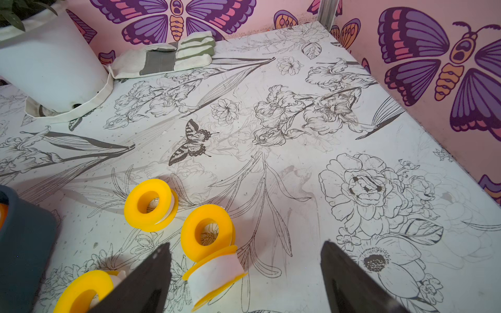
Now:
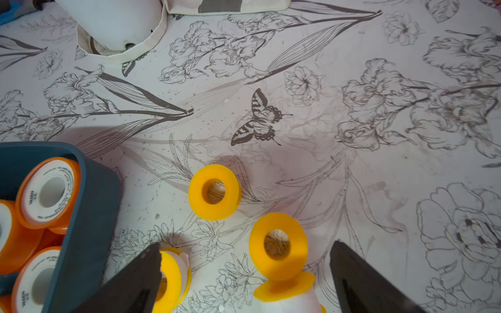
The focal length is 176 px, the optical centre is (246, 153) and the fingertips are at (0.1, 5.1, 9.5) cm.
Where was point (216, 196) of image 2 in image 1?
[153, 209]
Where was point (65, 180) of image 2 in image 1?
out of view
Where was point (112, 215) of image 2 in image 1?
[44, 254]
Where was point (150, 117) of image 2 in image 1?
[93, 158]
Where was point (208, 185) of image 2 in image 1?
[146, 201]
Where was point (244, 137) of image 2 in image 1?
[180, 157]
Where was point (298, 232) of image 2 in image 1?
[223, 215]
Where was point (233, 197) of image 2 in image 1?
[168, 202]
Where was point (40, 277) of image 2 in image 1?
out of view
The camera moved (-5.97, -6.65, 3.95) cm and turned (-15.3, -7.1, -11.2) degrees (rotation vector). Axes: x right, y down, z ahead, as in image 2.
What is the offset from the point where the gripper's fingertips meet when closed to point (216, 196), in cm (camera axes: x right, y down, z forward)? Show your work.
In image 1: (153, 209)
Lens distortion: small
With the camera's turn undone = (153, 209) rotated by (15.3, 7.1, 11.2) degrees = (178, 144)
Shift in y = 144 - 196 = -52 px
Pixels from centre = 144 - 153 = -9 px
Depth = (focal length · move down - pixels from centre · move ahead) / shift = (176 · (-6.65) - (-9) · 3.95) / (-52) = (-1170.4 - (-35.55)) / (-52) = -1134.85 / (-52) = 21.8 cm
Right of the camera ≈ -3.7 cm
Down from the camera ≈ 4.9 cm
From the fingertips = (right, down, depth) - fingertips = (-3.7, 4.9, 21.8) - (0.1, 5.1, 9.5) = (-3.8, -0.2, 12.3) cm
Is that point where the fingertips would close? no
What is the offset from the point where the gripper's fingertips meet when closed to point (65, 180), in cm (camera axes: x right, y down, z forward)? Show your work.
In image 1: out of view, so can't triangulate
Depth by eye ≈ 19.3 cm
Right of the camera ≈ -19.9 cm
Down from the camera ≈ 2.8 cm
From the fingertips = (right, down, depth) - fingertips = (-19.9, 2.8, 19.3) - (0.1, 5.1, 9.5) = (-20.0, -2.3, 9.8) cm
Is that point where the fingertips would close? no
